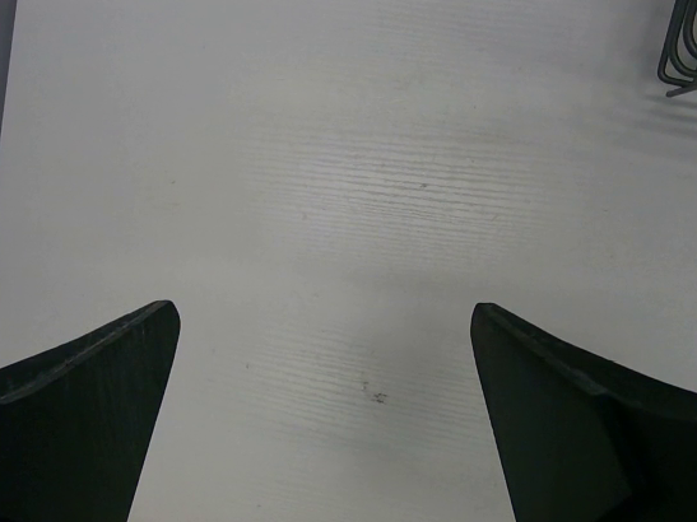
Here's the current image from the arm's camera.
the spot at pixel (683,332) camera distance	10.9in
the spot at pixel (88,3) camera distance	12.9in
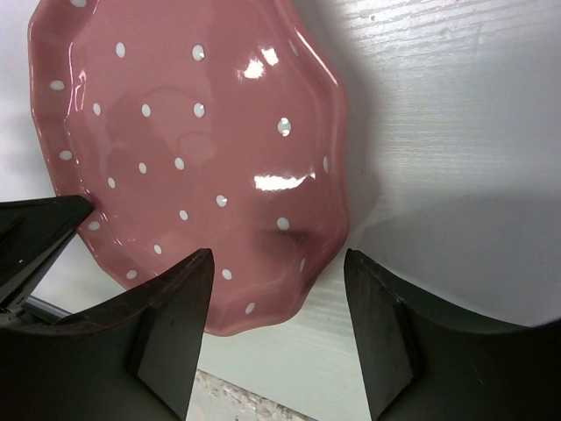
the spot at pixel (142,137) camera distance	7.3in
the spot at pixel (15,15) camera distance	8.8in
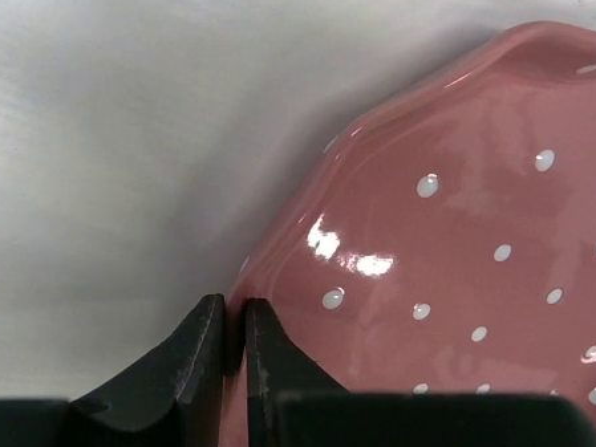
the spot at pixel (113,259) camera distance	5.4in
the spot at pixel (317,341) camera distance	6.4in
